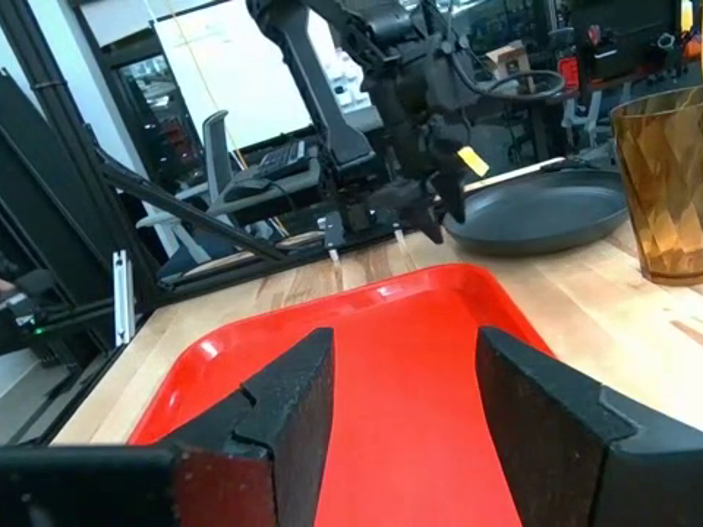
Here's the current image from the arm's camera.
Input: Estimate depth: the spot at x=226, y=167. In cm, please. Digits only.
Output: 234.1
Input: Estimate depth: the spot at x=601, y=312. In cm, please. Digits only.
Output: 41.9
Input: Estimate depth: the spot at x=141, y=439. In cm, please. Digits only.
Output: 41.0
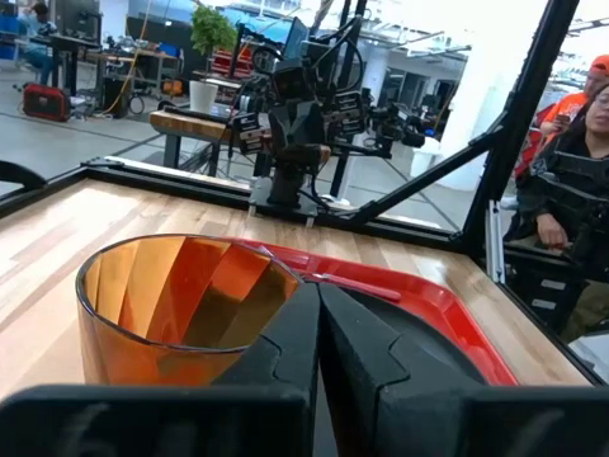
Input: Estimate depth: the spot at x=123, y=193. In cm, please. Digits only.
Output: 71.4
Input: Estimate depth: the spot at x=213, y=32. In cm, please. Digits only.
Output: 189.8
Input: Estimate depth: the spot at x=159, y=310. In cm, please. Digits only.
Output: 17.8
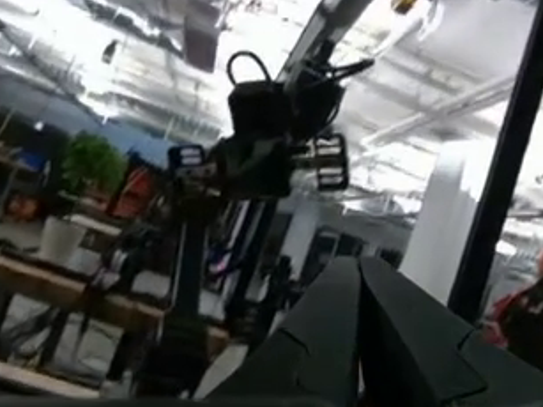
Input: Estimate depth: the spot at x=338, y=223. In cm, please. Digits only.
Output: 518.3
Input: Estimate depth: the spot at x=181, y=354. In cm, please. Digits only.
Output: 75.2
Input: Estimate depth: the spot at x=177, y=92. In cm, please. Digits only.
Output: 553.4
